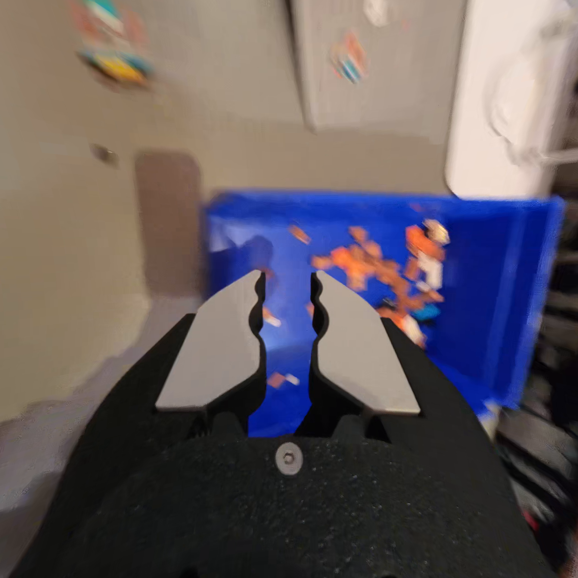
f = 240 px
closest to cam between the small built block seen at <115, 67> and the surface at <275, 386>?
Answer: The small built block seen at <115, 67> is closer.
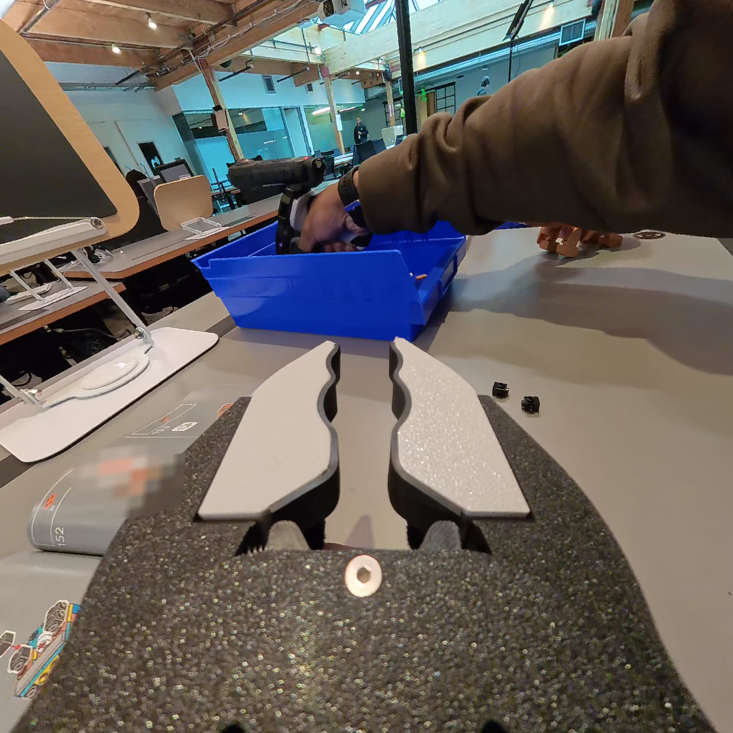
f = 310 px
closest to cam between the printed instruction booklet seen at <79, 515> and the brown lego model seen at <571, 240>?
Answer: The printed instruction booklet is closer.
